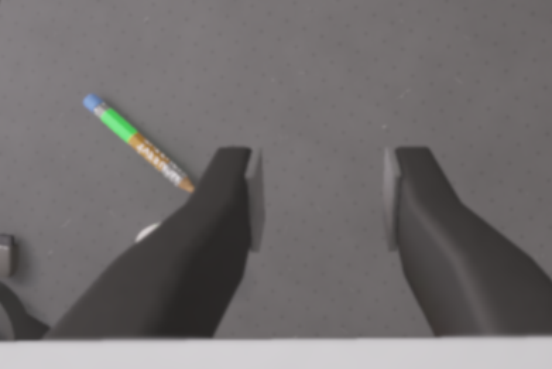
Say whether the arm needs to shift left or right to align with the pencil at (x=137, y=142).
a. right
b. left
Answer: b
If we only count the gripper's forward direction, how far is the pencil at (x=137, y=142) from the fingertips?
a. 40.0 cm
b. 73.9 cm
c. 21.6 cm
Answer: c
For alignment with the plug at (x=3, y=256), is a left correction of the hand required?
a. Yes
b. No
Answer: a
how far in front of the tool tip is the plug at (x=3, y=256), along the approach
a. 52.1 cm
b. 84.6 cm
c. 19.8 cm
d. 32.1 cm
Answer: c
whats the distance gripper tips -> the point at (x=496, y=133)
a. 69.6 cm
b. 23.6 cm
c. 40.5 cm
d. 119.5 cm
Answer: b
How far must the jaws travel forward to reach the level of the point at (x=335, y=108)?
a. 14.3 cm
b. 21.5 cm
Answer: b
